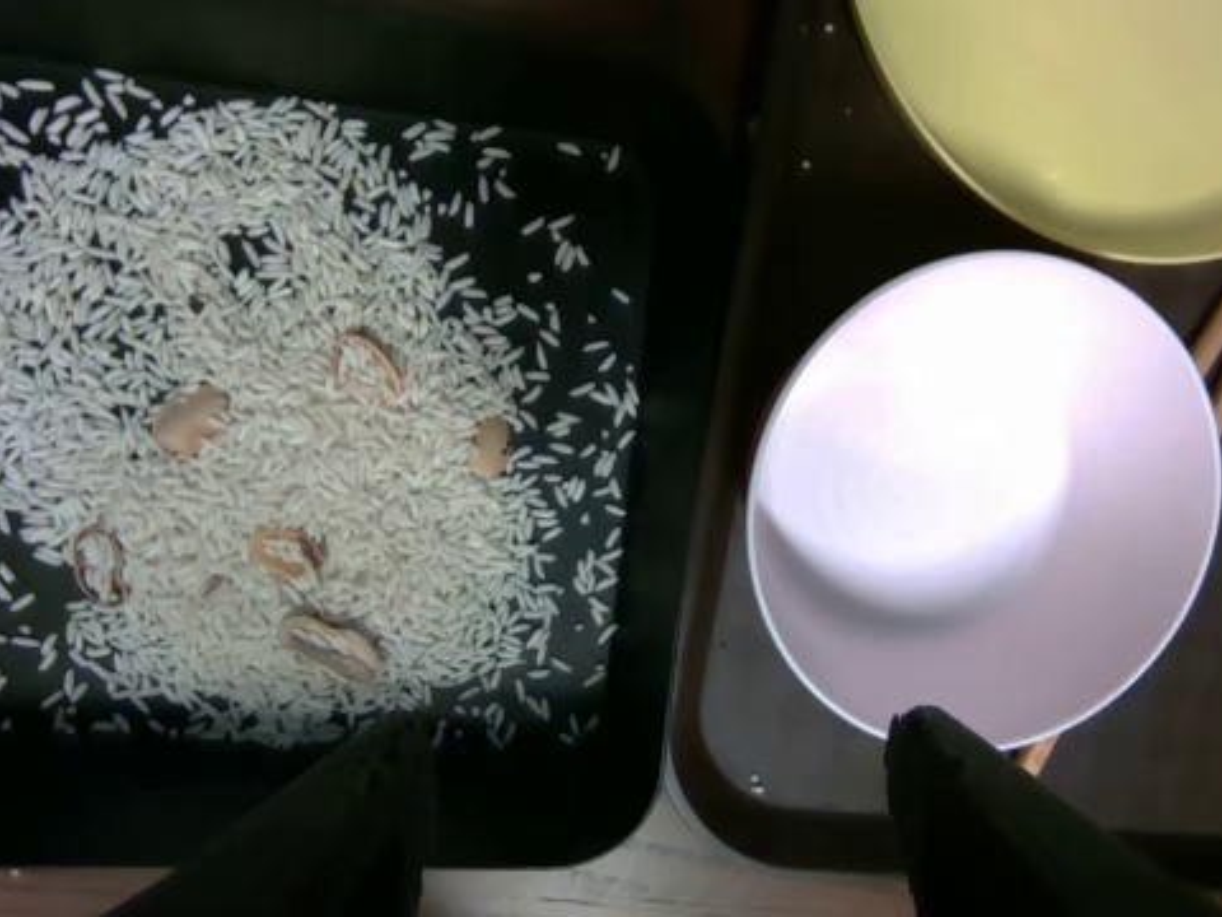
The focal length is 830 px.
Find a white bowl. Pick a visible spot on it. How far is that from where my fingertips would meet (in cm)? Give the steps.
Where the fingertips would meet: pixel (648, 752), depth ~ 9.5 cm
White bowl: pixel (986, 500), depth ~ 24.0 cm
Forward = object depth - fingertip depth = 24.0 - 9.5 = 14.5 cm
Right of the fingertips ~ 9.7 cm
Down from the fingertips ~ -2.2 cm
Distance = sqrt(forward**2 + right**2 + down**2) = sqrt(14.5**2 + 9.7**2 + (-2.2)**2) = 17.6 cm
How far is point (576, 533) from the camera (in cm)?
22.5
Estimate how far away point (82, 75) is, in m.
0.190
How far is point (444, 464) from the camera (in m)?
0.214
